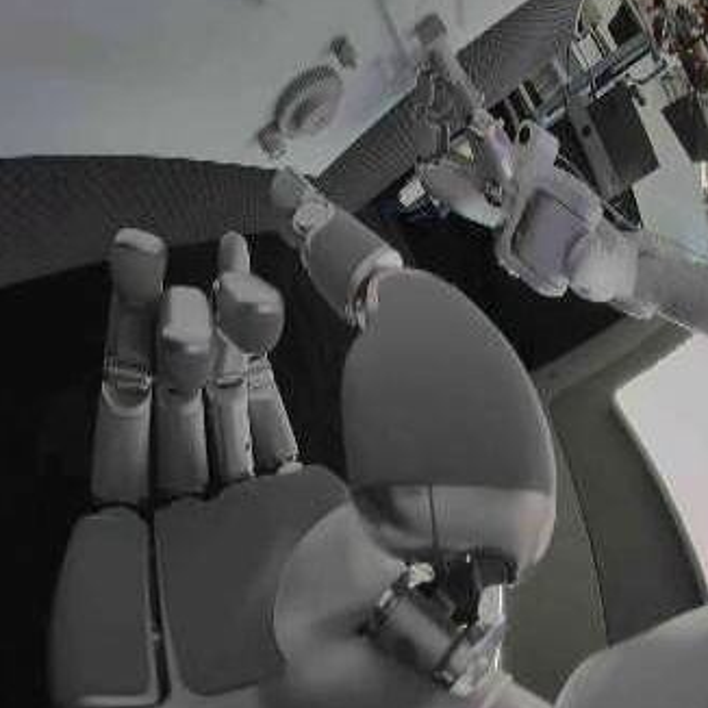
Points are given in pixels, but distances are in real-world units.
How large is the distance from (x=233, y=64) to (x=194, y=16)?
42 millimetres

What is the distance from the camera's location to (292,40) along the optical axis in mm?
131

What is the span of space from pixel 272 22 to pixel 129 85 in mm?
83

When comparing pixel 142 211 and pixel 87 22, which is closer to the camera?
pixel 87 22

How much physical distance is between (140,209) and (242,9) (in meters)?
0.155

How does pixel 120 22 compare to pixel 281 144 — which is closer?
pixel 120 22

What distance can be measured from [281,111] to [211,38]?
0.284 ft

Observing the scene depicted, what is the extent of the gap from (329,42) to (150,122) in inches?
4.93

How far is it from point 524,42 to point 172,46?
0.494 m

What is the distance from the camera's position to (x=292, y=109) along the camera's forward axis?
179 millimetres

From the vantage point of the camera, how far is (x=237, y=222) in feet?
1.119

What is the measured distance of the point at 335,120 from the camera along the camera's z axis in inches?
10.13

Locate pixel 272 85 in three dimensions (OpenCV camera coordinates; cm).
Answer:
(-5.1, -14.6, 15.8)

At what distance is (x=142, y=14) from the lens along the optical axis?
0.062 metres

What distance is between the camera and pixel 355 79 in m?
0.208

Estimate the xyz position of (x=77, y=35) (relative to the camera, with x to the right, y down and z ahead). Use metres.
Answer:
(-0.103, -0.096, 0.048)

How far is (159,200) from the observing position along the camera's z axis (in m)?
0.191

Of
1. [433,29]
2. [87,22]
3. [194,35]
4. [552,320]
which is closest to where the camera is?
[87,22]

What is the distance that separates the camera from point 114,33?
6.0 centimetres

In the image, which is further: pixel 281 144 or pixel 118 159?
pixel 281 144

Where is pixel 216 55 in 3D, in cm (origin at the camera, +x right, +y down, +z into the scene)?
(-6.9, -12.7, 10.9)

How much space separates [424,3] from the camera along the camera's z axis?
0.152 metres

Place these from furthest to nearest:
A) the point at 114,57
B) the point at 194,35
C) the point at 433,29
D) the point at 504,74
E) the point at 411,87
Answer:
the point at 504,74 > the point at 411,87 > the point at 433,29 > the point at 194,35 > the point at 114,57
